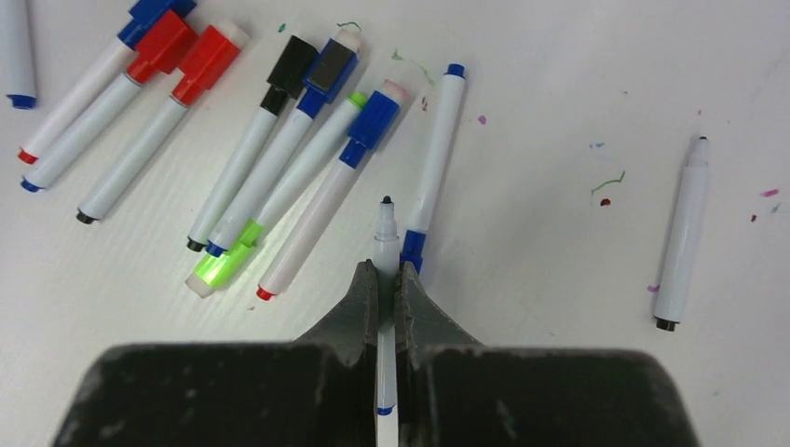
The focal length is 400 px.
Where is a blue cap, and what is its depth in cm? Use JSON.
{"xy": [132, 32], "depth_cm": 17.4}
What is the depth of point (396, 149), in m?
0.18
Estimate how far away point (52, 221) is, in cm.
18.9
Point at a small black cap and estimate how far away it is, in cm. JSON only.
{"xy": [665, 325], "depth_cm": 17.2}
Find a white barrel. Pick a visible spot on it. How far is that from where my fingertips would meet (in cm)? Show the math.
Where the fingertips would meet: pixel (388, 270), depth ≈ 15.0 cm
White barrel: pixel (97, 204), depth ≈ 18.1 cm
Ahead = object depth − fingertip depth = 18.1 − 15.0 = 3.1 cm
Right of the fingertips ≈ -13.2 cm
Down from the fingertips ≈ -2.6 cm
Total distance = √(ahead² + right² + down²) = √(3.1² + (-13.2)² + (-2.6)²) = 13.8 cm
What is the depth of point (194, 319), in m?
0.19
